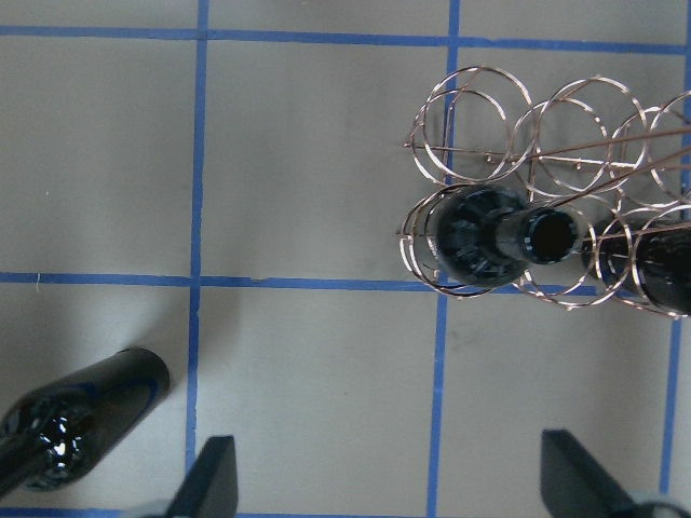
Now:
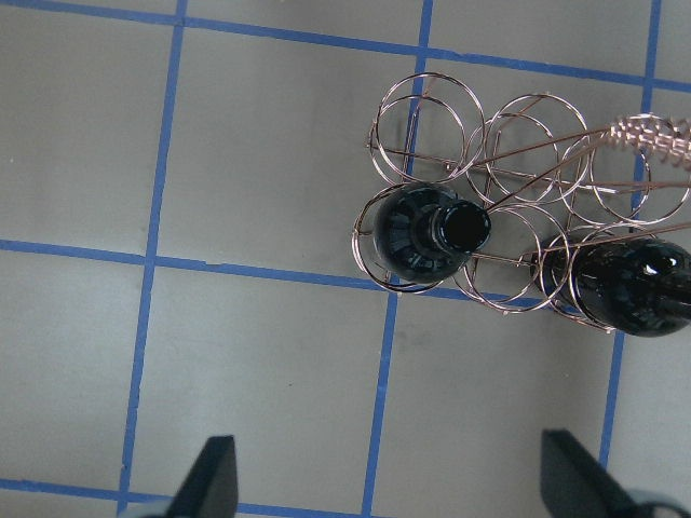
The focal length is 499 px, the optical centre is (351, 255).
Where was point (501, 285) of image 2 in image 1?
[552, 275]
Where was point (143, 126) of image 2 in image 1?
[174, 146]
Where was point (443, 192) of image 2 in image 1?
[502, 192]
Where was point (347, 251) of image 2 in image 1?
[392, 255]
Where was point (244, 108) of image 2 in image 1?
[275, 118]
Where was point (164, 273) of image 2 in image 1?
[210, 293]
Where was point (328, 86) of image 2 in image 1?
[359, 87]
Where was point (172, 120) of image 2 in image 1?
[203, 137]
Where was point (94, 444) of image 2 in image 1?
[157, 467]
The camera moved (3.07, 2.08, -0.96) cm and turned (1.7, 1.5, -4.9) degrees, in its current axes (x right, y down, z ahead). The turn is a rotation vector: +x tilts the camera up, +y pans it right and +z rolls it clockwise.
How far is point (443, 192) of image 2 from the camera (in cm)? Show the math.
In image 1: (502, 192)
Lens distortion: small
Without the rotation = (502, 192) rotated by (-1.7, -1.5, 4.9) degrees = (492, 220)
Shift in x = 492 - 443 = 49 px
Pixels from centre = 492 - 351 = 141 px
Depth = (focal length × move right - pixels from centre × move ahead) / shift = (499 × 3.07 - 141 × (-0.96)) / 49 = (1531.93 - (-135.36)) / 49 = 1667.29 / 49 = 34.0 cm
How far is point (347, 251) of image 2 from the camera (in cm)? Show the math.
In image 1: (392, 255)
Lens distortion: small
Without the rotation = (392, 255) rotated by (-1.7, -1.5, 4.9) degrees = (378, 273)
Shift in x = 378 - 347 = 31 px
Pixels from centre = 378 - 351 = 27 px
Depth = (focal length × move right - pixels from centre × move ahead) / shift = (499 × 3.07 - 27 × (-0.96)) / 31 = (1531.93 - (-25.92)) / 31 = 1557.85 / 31 = 50.3 cm
